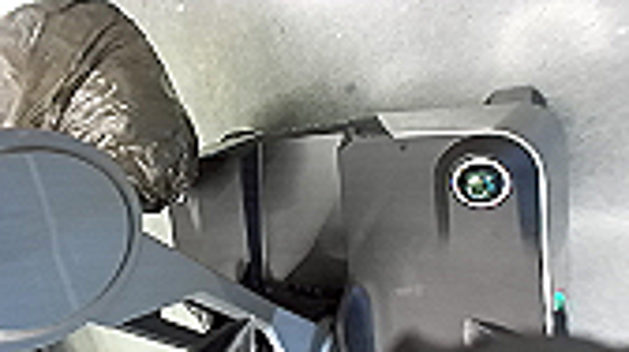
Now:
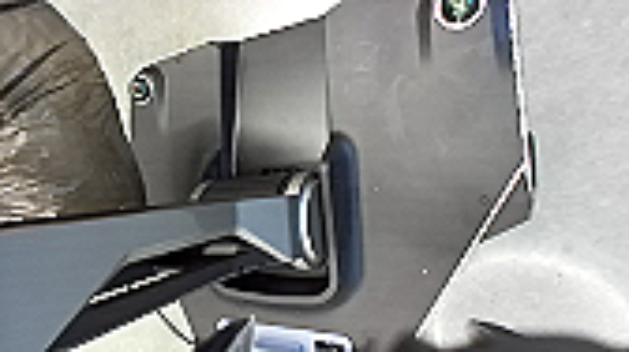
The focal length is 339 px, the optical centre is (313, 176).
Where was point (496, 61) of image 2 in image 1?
[522, 250]
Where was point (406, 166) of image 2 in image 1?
[422, 332]
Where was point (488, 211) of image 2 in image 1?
out of view
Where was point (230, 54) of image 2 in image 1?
[250, 161]
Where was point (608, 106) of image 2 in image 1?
out of view
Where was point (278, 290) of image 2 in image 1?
out of view
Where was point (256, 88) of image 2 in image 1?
[278, 195]
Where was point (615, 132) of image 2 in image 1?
out of view
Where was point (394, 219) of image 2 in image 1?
out of view
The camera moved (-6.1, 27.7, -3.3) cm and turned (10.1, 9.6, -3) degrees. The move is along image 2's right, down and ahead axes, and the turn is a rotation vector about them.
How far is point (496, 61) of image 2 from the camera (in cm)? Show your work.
Match in image 1: (522, 250)
Lens distortion: small
With the camera's turn undone = (522, 250) rotated by (-10.1, -9.6, 3) degrees = (454, 316)
Parallax in y = 316 - 61 = 255 px
Pixels from centre = 316 - 176 = 140 px
Depth = (focal length * move down - pixels from centre * move ahead) / parallax = (339 * 27.7 - 140 * (-3.3)) / 255 = (9390.3 - (-462)) / 255 = 9852.3 / 255 = 38.6 cm
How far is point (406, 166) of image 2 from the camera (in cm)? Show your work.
Match in image 1: (422, 332)
Lens distortion: small
With the camera's turn undone = (422, 332) rotated by (-10.1, -9.6, 3) degrees = (360, 408)
Parallax in y = 408 - 166 = 242 px
Pixels from centre = 408 - 176 = 232 px
Depth = (focal length * move down - pixels from centre * move ahead) / parallax = (339 * 27.7 - 232 * (-3.3)) / 242 = (9390.3 - (-765.6)) / 242 = 10155.9 / 242 = 42.0 cm
